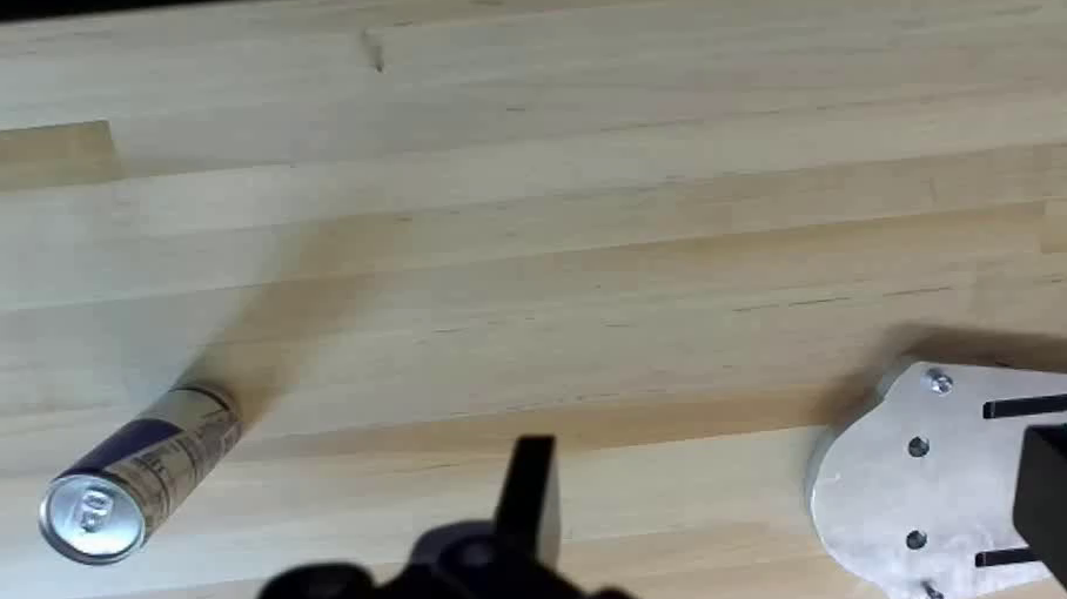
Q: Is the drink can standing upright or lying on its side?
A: Standing upright
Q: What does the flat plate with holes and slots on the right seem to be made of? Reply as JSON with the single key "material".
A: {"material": "metal"}
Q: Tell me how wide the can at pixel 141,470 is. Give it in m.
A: ~0.055 m
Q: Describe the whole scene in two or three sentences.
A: A drink can stands at the left on a pale wooden surface, casting a soft shadow. At the right is a silvery plate with holes and slots, partly out of view. Dark, blurry parts, probably of the gripper, poke in at the bottom edge.
